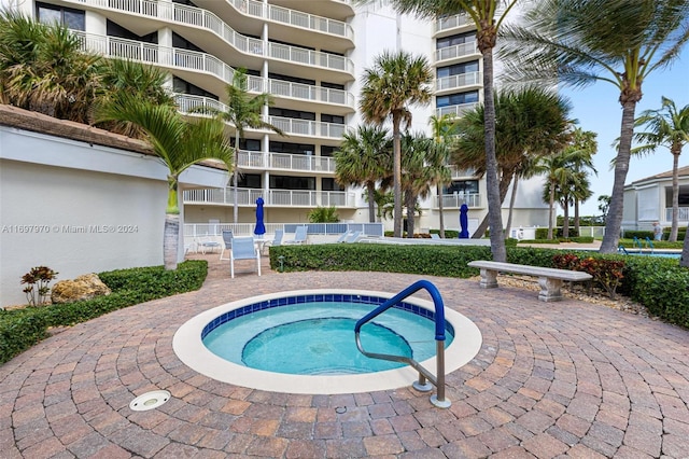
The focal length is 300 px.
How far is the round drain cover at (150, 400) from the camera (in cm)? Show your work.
Edge pixels: (129, 405), (171, 395)
Physical size ≈ 34.4 cm
Apparent size = sqrt((171 - 129)^2 + (405 - 395)^2) = 43 px
Depth = focal length * physical size / apparent size = 300 * 34.4 / 43 = 240.0 cm
